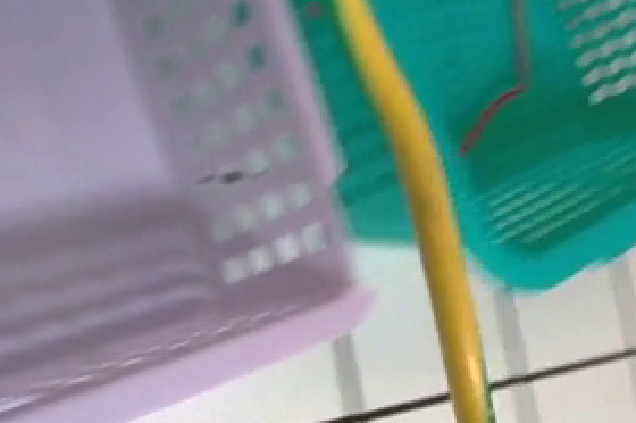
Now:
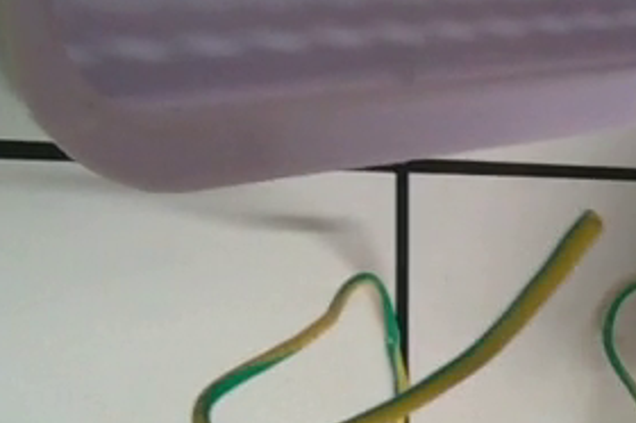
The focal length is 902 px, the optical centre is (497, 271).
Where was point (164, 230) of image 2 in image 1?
out of view
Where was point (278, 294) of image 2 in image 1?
out of view
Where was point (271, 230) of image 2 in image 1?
out of view
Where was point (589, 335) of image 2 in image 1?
out of view
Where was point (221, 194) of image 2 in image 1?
out of view
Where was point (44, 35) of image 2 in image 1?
out of view
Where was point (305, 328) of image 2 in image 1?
out of view
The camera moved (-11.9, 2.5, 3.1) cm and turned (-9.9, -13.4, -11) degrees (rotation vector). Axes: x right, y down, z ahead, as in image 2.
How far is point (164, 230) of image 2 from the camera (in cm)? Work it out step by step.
In image 1: out of view, so can't triangulate
Depth by eye ≈ 19.8 cm
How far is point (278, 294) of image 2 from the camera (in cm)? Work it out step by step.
In image 1: out of view, so can't triangulate
Depth by eye ≈ 21.3 cm
